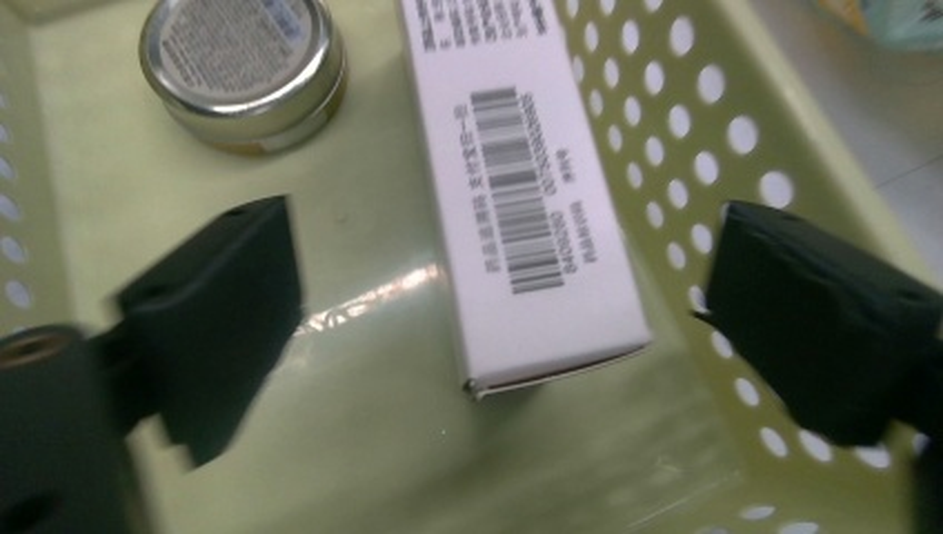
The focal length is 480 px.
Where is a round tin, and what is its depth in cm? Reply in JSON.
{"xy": [243, 58], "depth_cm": 16.8}
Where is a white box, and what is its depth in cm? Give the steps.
Pixel: (548, 305)
Edges: (437, 199), (601, 171)
Span in pixels = sqrt((601 - 437)^2 + (199 - 171)^2) = 166 px
True span: about 2.8 cm
Depth = focal length * true span / span in pixels = 480 * 2.8 / 166 = 8.1 cm
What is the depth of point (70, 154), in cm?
18.0
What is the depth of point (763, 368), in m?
0.079
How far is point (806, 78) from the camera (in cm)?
20.2
